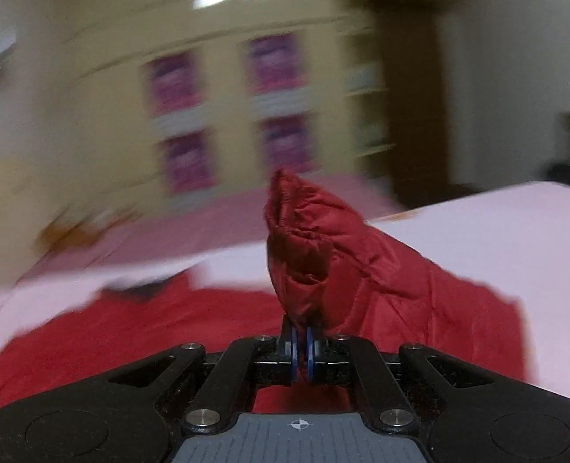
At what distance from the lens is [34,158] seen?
1485 mm

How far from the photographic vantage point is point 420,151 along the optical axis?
2923mm

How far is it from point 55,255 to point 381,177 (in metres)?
2.68

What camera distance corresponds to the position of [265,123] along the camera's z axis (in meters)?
2.32

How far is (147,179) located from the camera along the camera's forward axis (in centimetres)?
236.9

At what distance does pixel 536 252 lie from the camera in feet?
1.29

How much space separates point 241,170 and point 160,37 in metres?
1.22

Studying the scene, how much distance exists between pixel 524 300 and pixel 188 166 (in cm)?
236.6

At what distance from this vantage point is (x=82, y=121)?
207.6cm

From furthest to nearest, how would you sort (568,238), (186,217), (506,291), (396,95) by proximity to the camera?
(396,95)
(186,217)
(568,238)
(506,291)

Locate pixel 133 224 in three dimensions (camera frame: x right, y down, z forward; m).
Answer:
(-0.945, -0.051, 1.907)

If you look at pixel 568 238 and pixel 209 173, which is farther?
pixel 209 173

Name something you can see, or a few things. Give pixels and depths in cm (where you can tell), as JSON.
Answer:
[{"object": "red sleeve", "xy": [313, 255]}, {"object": "jacket", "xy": [131, 336], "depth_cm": 35.9}]

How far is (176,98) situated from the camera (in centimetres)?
218.5

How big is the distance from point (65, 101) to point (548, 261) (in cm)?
262.4

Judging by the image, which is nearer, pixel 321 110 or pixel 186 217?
pixel 186 217

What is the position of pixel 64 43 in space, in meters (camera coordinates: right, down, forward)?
(-1.662, -1.409, 1.744)

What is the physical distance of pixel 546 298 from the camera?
30.2cm
